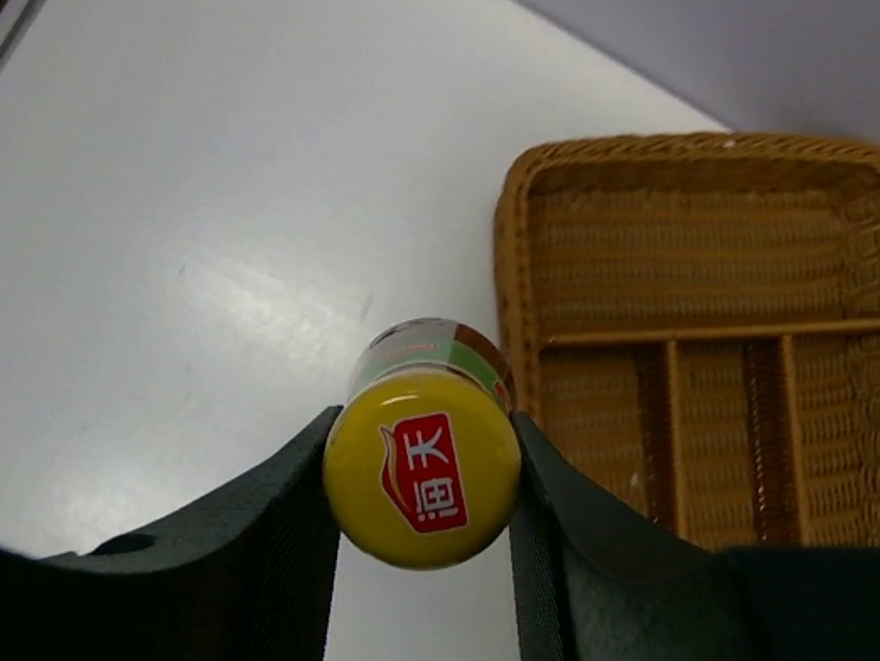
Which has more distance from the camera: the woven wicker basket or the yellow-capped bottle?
the woven wicker basket

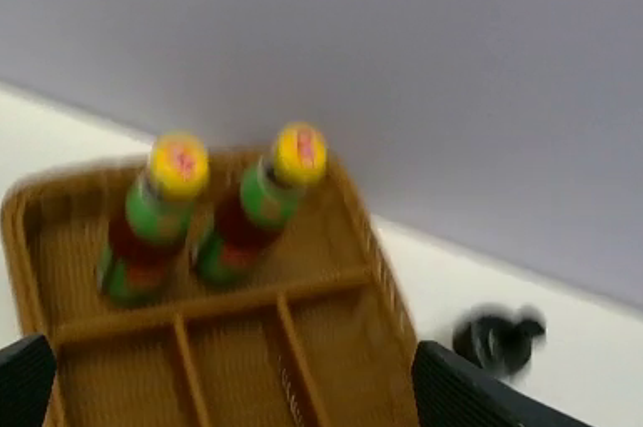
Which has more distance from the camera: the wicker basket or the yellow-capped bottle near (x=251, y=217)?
the wicker basket

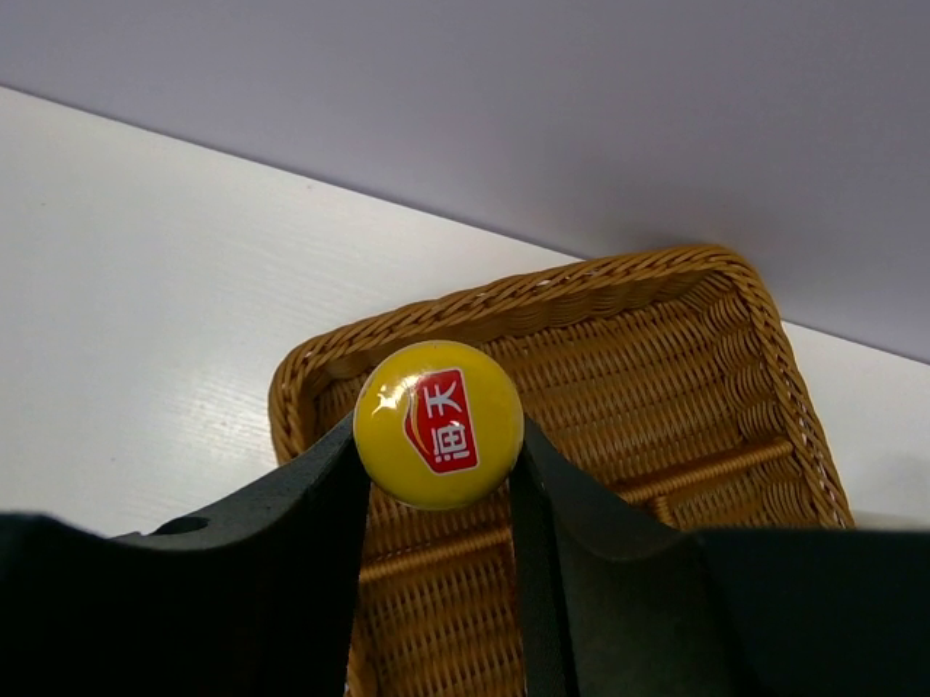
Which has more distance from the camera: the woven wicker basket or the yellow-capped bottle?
the woven wicker basket

